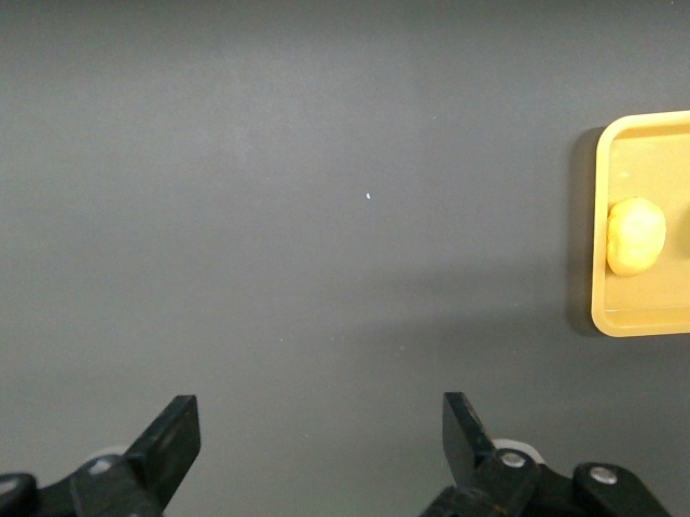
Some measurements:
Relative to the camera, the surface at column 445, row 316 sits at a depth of 54.3 centimetres.
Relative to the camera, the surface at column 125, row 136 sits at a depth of 50.8 centimetres.
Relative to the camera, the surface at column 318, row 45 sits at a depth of 48.3 centimetres.
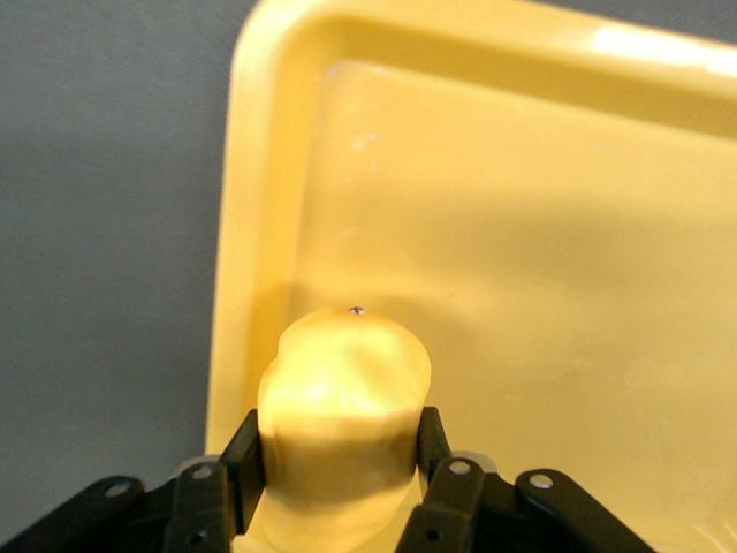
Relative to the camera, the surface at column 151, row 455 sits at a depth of 23.8 centimetres.
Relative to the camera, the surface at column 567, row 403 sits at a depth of 21.8 centimetres.
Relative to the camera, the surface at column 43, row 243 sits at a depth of 19.6 centimetres.
